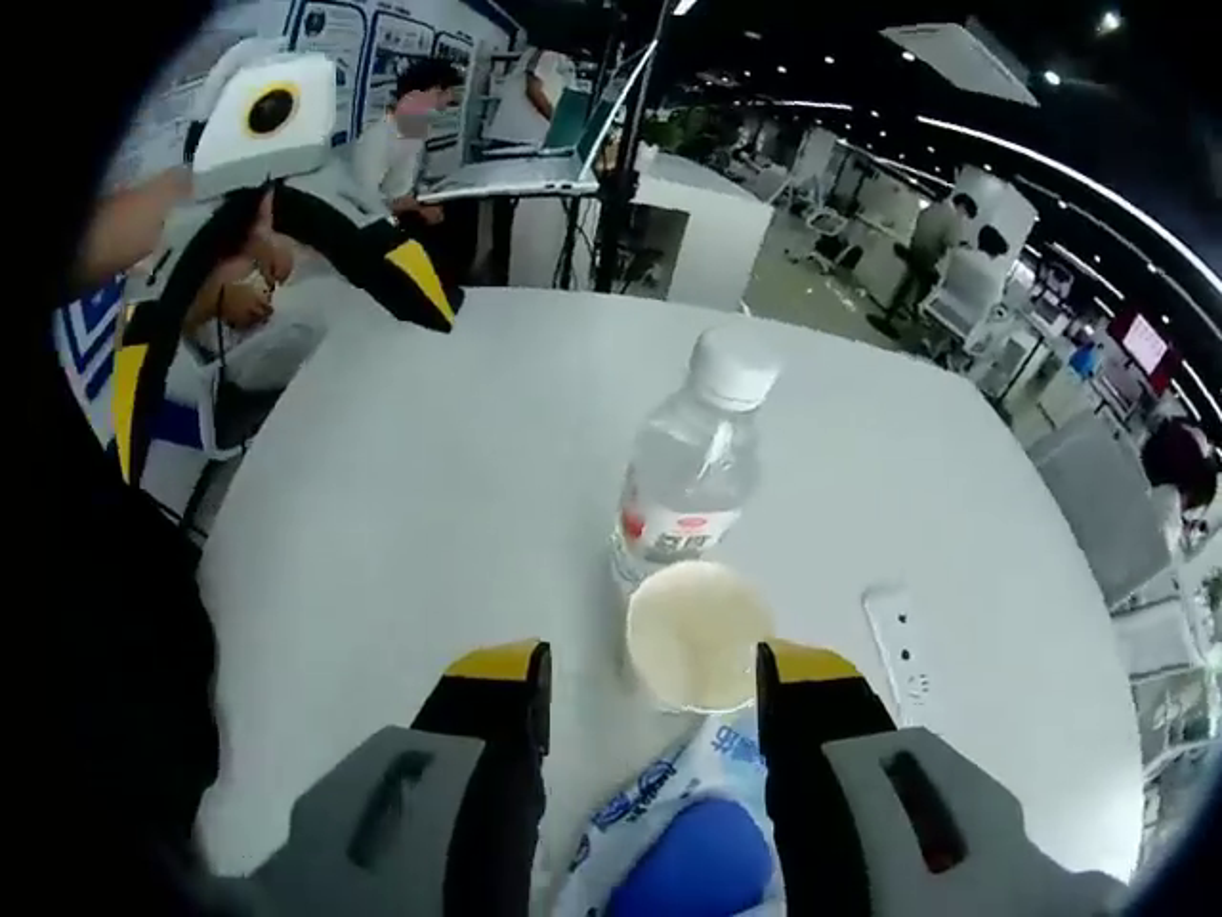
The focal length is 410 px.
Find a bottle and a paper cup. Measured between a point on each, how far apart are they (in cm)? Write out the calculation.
Bottle: pixel (694, 469), depth ≈ 17.6 cm
Paper cup: pixel (697, 621), depth ≈ 18.2 cm
Offset in the image plane ≈ 7.4 cm
Depth offset = 18.2 - 17.6 = 0.6 cm
Total distance = √(offset in the image plane² + depth offset²) = √(7.4² + 0.6²) = 7.4 cm
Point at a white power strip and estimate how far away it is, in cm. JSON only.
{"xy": [888, 606], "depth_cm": 29.2}
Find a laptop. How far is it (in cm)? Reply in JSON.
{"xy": [537, 176], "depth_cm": 51.0}
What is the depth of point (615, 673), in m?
0.228
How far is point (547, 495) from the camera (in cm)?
30.7
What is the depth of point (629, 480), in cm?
20.2
